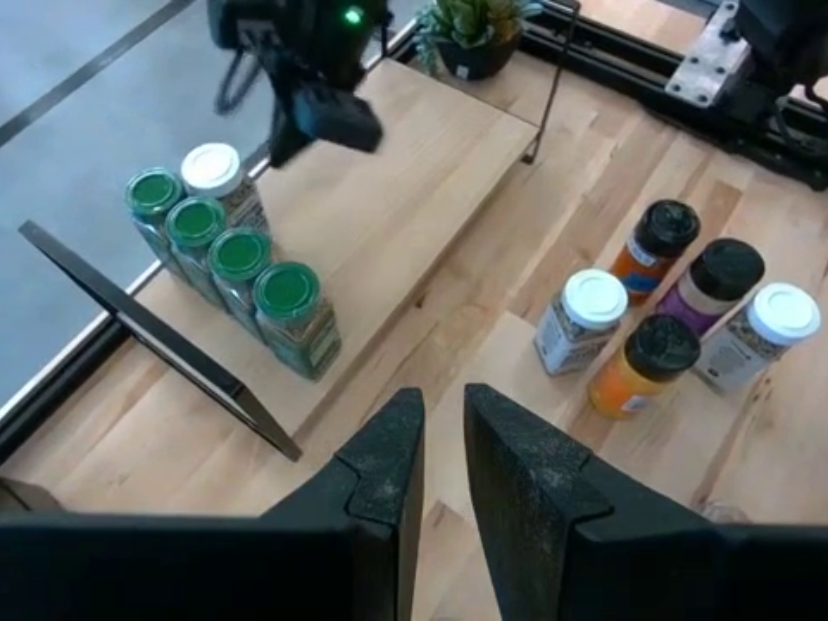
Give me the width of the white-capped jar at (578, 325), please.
0.049m.
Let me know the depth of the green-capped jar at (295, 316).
0.360m.
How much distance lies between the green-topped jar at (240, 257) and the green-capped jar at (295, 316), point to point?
0.062m.
